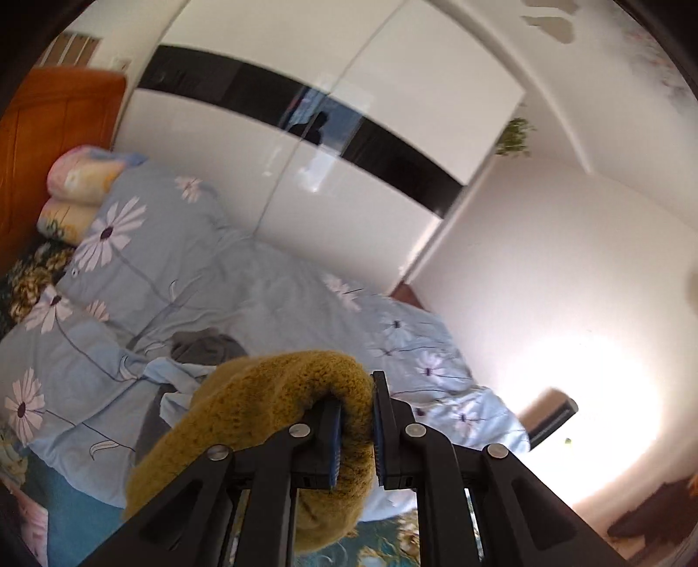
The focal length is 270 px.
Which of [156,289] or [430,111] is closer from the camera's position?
[156,289]

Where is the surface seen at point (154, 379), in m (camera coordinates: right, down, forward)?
(-0.370, 0.153, 0.395)

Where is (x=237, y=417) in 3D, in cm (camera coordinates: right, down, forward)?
(-4.7, 5.0, 9.9)

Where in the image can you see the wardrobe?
[306, 183]

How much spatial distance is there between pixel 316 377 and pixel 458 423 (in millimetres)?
870

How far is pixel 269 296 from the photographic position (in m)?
0.847

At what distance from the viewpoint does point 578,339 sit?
1.152m

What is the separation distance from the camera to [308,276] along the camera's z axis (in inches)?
43.36

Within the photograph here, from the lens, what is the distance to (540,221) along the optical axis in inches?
57.47

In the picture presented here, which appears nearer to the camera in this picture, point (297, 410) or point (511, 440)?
point (297, 410)

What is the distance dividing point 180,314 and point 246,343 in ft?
0.619

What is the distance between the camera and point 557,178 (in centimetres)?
131.0

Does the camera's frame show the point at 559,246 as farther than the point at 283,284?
Yes

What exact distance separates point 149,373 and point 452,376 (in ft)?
3.283

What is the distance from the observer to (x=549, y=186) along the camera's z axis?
4.513ft

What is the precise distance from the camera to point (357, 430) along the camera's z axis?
0.089 m

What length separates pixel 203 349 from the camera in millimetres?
522

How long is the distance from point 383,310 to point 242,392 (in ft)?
3.619
